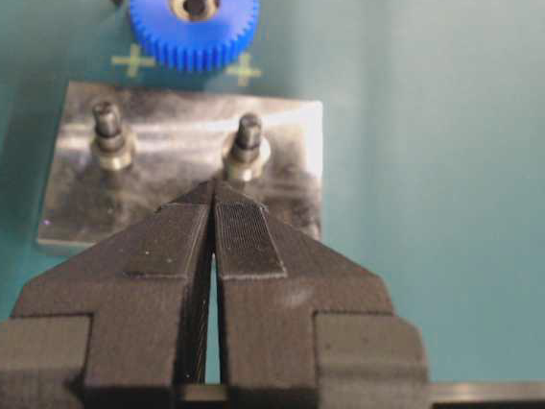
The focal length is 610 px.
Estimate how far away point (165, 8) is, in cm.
37.8
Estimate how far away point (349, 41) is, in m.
0.40
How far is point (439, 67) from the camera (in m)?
0.40
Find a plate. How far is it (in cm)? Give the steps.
Pixel: (181, 111)
Edges: (52, 161), (321, 181)
Span in the image = sqrt((321 - 52)**2 + (181 - 161)**2) = 270 px
Real span ~ 14.6 cm
Distance from the camera = focal length * real span / span in the image = 610 * 14.6 / 270 = 33.0 cm
